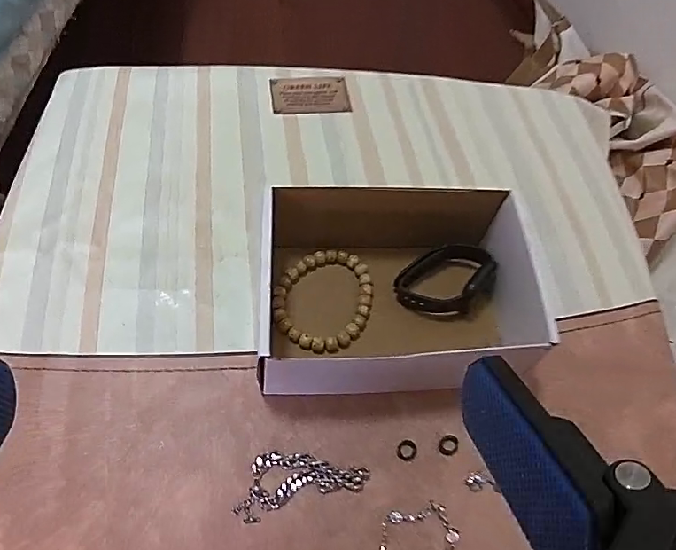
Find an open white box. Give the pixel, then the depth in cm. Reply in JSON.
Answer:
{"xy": [356, 377], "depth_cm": 32.6}

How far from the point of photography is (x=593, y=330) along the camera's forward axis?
0.409 meters

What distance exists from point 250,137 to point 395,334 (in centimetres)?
21.8

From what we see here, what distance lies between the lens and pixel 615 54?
844 mm

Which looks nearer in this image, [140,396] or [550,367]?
[140,396]

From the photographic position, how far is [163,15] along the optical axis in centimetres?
126.7

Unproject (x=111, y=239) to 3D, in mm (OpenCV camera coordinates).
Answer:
(-175, -26, 395)

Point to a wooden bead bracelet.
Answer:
(322, 302)

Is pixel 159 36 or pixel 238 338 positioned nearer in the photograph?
pixel 238 338

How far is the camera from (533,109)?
1.755ft

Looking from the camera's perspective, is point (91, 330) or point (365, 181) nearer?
point (91, 330)

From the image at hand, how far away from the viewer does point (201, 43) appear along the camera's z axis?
3.999ft

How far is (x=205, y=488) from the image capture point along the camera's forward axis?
0.316m

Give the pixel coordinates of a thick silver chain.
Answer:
[303, 475]

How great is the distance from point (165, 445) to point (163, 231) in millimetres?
168

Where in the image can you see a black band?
[446, 282]

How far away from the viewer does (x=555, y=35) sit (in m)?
0.989

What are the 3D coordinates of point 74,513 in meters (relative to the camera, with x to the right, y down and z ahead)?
(-0.156, 0.157, 0.292)

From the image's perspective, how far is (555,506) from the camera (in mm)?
80

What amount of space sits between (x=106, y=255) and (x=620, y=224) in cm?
45.5

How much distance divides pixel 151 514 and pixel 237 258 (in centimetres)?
19.6
